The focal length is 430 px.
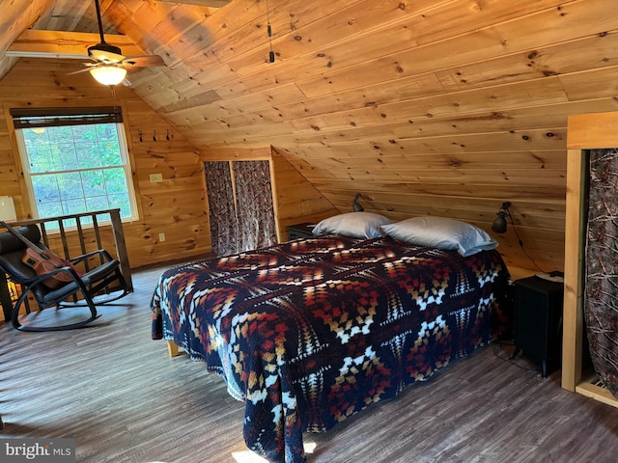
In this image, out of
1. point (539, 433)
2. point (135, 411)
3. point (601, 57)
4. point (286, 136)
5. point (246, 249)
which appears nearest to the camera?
point (601, 57)

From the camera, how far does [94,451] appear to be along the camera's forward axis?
7.07ft

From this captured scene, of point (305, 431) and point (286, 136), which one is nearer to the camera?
point (305, 431)

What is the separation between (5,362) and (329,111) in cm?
302

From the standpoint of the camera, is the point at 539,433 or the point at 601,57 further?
the point at 539,433

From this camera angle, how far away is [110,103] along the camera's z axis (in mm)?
5113

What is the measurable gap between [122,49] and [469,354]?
3.77 meters

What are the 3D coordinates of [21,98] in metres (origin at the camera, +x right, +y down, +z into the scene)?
(-3.09, -1.43, 4.64)

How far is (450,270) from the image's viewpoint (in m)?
2.67

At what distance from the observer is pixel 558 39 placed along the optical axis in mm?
1727

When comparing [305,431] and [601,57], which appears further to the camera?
[305,431]

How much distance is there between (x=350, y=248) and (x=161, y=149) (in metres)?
3.42

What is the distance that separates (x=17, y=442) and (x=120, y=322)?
1.60 meters

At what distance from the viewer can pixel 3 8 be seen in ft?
6.13

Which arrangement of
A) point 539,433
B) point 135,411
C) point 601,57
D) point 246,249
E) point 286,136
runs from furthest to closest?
1. point 246,249
2. point 286,136
3. point 135,411
4. point 539,433
5. point 601,57

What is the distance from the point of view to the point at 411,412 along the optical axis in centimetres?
231

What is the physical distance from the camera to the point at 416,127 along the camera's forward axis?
280 cm

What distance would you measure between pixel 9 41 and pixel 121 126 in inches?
89.4

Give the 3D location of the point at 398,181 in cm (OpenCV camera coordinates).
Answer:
(76, -42, 368)

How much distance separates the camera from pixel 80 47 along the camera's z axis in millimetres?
3564

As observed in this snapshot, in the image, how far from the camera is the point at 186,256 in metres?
5.92

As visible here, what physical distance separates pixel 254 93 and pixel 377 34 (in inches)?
59.0

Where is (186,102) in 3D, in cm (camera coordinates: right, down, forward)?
(-128, -135, 453)
